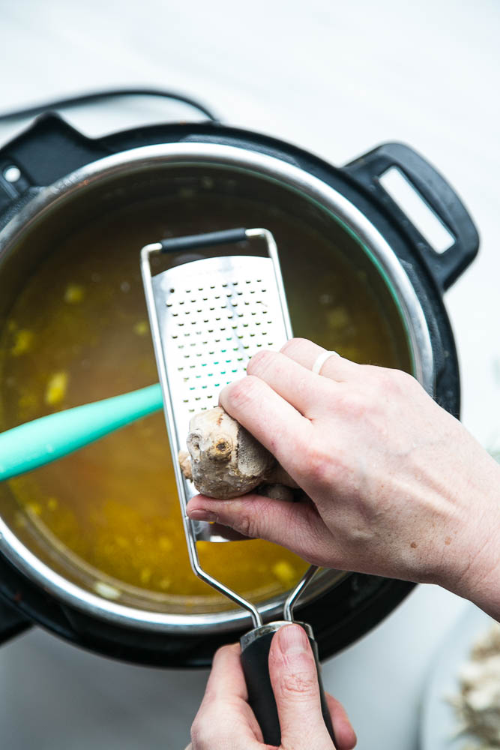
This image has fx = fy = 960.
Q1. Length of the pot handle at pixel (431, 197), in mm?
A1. about 75 mm

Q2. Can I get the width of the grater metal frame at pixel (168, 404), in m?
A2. about 0.07 m

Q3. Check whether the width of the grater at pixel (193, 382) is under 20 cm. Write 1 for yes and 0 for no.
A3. 1

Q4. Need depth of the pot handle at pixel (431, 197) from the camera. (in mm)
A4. about 491 mm

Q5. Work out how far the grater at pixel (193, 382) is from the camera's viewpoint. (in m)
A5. about 0.48 m

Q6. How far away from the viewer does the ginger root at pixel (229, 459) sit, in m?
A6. about 0.40 m

